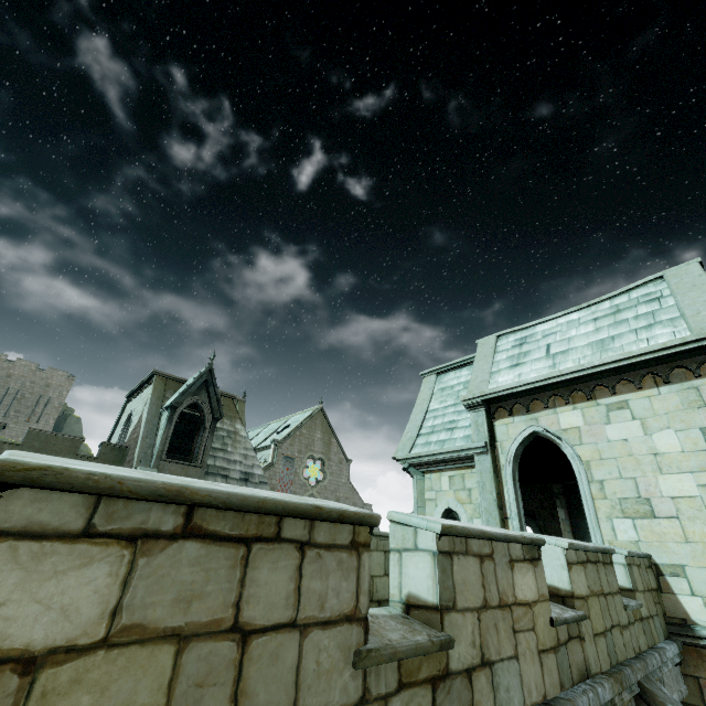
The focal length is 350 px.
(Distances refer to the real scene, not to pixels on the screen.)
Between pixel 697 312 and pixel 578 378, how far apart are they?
9.64 feet

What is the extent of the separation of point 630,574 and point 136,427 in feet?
73.0

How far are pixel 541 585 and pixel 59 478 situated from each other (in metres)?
4.80

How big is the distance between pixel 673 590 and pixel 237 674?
31.9ft

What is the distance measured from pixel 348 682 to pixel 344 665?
87 millimetres

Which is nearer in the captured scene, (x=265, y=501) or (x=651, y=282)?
(x=265, y=501)

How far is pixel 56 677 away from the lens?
4.39ft

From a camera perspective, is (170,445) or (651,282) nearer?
(651,282)

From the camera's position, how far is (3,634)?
128 centimetres

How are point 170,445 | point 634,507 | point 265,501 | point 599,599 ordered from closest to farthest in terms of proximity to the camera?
point 265,501 → point 599,599 → point 634,507 → point 170,445

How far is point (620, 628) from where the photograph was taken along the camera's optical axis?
5.30m

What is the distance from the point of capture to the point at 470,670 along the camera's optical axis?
287cm

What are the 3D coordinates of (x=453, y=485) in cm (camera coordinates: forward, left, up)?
(1174, -336, -442)

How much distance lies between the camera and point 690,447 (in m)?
7.94

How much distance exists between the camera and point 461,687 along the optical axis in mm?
2734

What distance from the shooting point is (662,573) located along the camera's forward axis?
7527 millimetres

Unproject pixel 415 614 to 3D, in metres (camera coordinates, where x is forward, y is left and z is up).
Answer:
(3.00, -0.53, -2.23)

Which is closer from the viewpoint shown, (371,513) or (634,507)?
(371,513)

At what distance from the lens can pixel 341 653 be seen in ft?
7.06

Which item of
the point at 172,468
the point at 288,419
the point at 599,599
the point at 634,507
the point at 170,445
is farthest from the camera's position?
the point at 288,419

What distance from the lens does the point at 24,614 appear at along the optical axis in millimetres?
1333

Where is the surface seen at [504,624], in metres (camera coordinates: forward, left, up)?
(3.37, -1.45, -2.60)

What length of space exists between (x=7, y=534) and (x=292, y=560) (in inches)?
53.2
